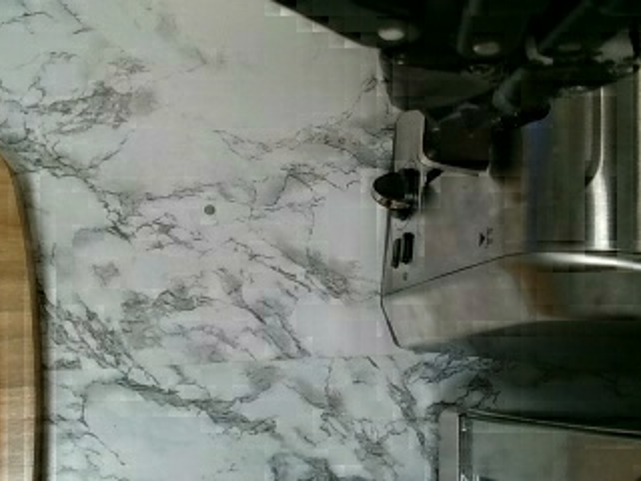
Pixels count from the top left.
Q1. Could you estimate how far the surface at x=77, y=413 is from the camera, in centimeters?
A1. The depth is 32.3 cm.

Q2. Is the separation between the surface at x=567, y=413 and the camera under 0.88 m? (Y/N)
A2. Y

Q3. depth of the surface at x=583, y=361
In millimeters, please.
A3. Its depth is about 378 mm.

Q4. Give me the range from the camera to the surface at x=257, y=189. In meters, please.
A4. Close to 0.368 m.

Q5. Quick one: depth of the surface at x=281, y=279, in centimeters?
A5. Around 36.1 cm.

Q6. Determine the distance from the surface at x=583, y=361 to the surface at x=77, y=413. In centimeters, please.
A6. About 29.2 cm apart.

